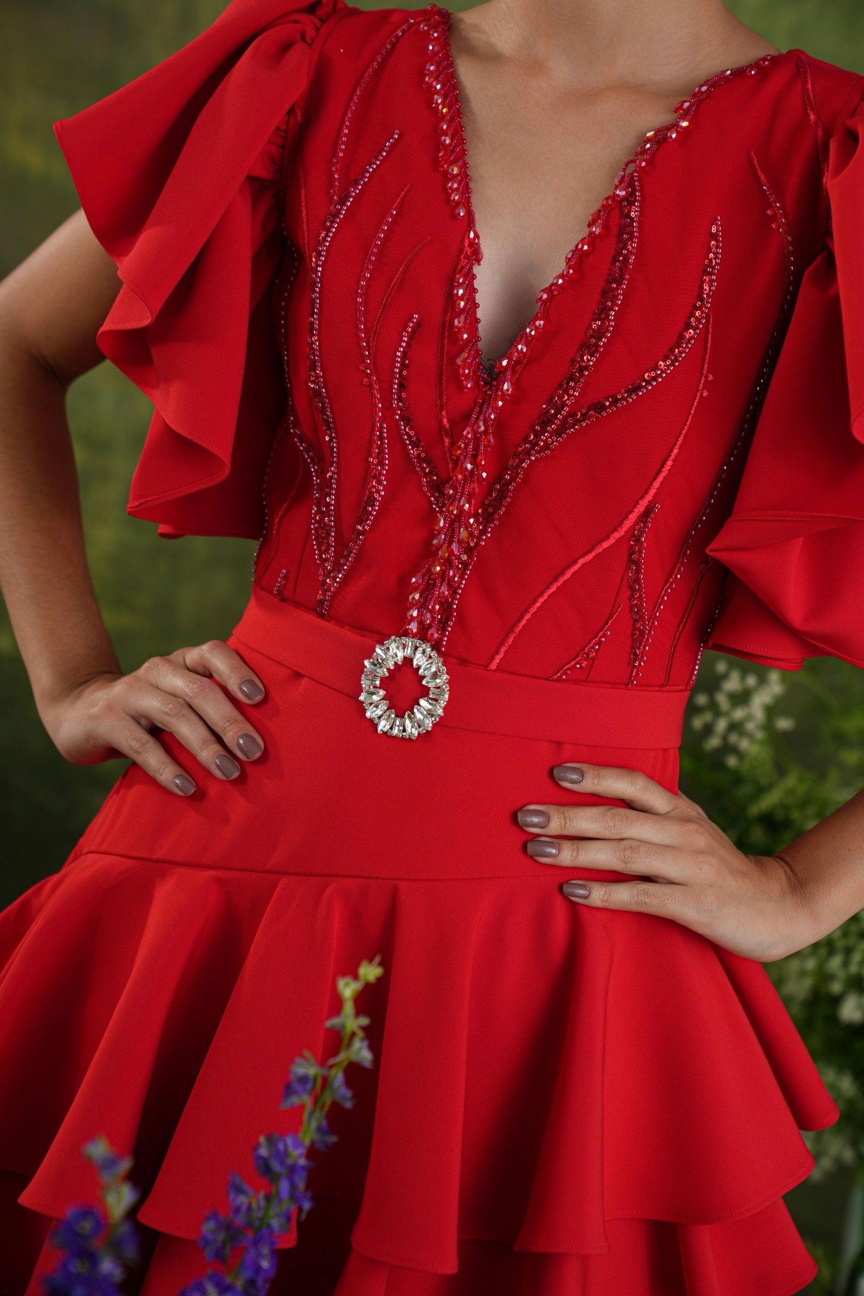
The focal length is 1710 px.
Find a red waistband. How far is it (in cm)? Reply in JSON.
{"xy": [472, 685], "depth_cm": 94.9}
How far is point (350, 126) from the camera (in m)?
1.011
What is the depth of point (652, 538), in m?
0.971
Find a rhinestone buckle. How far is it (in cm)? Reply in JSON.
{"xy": [426, 678], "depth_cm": 94.4}
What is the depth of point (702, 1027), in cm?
92.9
